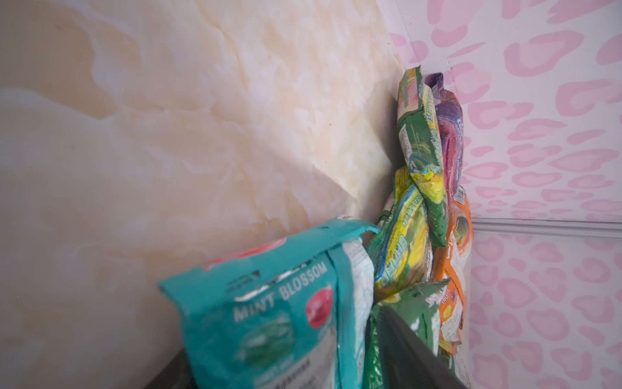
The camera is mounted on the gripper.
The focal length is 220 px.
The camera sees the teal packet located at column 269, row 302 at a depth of 68mm.
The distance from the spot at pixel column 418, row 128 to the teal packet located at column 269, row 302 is 185mm.
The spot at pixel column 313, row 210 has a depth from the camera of 143mm.
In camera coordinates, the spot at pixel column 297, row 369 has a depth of 70mm.
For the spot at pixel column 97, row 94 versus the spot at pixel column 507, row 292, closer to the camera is the spot at pixel column 97, row 94.
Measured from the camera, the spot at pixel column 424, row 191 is 201mm away.
